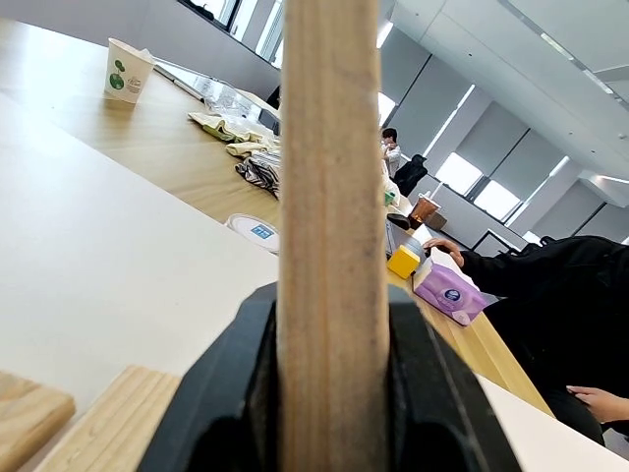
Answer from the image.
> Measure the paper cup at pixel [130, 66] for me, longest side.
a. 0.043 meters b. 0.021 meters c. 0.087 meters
c
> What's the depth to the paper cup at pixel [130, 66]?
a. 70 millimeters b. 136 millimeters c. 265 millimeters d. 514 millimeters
d
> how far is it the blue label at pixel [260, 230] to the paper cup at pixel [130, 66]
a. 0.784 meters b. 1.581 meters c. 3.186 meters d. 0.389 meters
d
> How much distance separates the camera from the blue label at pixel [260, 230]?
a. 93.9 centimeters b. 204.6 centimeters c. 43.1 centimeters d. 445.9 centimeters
c
